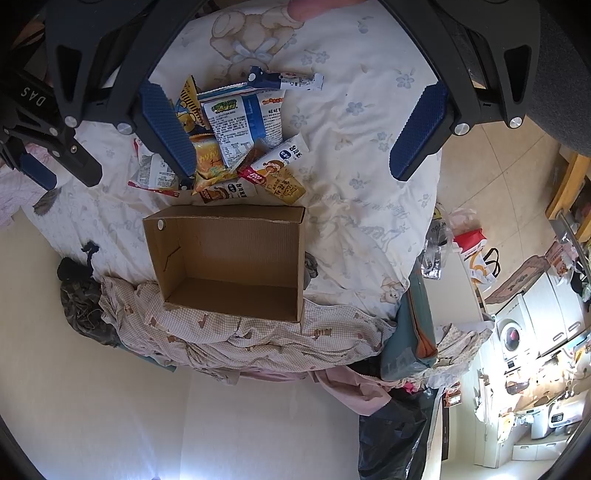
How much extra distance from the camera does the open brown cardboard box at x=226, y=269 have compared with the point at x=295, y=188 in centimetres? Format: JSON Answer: {"result_cm": 13.4}
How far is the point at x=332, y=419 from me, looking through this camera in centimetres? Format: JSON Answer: {"result_cm": 130.3}
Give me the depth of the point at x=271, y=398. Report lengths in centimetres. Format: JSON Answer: {"result_cm": 145.9}
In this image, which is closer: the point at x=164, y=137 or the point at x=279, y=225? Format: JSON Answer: {"result": "point at x=164, y=137"}
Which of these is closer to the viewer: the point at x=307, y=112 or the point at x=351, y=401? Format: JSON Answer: {"result": "point at x=307, y=112"}
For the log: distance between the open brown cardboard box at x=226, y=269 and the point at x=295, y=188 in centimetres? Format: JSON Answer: {"result_cm": 24.4}
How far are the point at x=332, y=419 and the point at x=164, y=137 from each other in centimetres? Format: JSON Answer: {"result_cm": 185.8}
